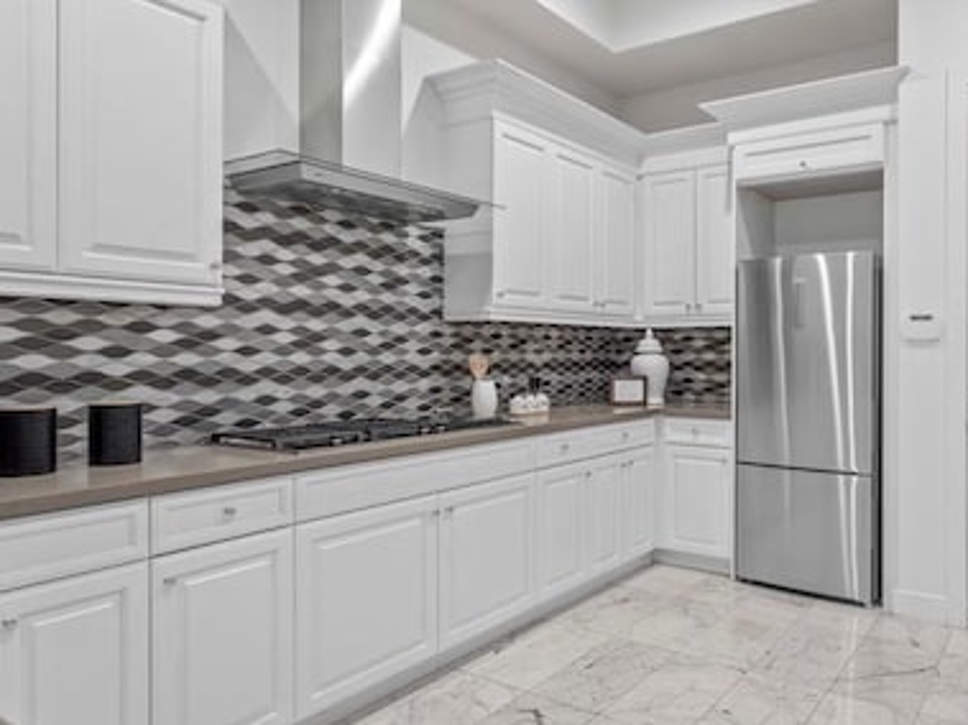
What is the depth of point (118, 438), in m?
2.17
